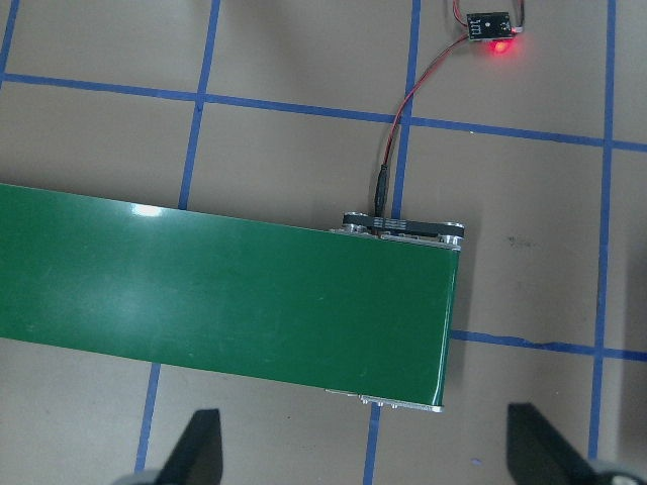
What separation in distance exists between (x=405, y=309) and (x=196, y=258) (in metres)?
0.207

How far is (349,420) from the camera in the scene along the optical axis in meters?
0.502

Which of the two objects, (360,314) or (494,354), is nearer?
(360,314)

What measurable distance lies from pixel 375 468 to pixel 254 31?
509 millimetres

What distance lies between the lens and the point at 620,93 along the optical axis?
1.773 ft

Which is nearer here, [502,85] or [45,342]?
[45,342]

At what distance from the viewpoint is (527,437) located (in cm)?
13.0

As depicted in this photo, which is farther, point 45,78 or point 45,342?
point 45,78

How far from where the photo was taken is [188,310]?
0.447 m

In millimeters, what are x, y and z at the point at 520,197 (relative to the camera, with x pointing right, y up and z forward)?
(217, 50, 528)

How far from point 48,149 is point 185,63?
7.30 inches

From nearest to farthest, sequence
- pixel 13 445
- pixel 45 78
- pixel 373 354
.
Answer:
pixel 373 354, pixel 13 445, pixel 45 78

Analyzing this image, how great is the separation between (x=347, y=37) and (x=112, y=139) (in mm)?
296

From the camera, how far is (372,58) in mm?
545

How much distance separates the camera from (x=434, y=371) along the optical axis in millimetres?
434

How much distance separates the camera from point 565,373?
50.8 cm

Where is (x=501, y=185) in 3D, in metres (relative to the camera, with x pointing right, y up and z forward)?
(0.197, 0.064, 0.529)

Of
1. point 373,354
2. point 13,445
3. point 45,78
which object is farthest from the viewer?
point 45,78

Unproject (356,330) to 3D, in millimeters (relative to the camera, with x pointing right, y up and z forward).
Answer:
(27, -84, 441)

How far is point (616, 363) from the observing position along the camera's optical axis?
509mm

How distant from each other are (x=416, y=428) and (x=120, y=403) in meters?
0.319

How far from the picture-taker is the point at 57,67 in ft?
1.784

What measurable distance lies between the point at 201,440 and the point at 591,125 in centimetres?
56.4
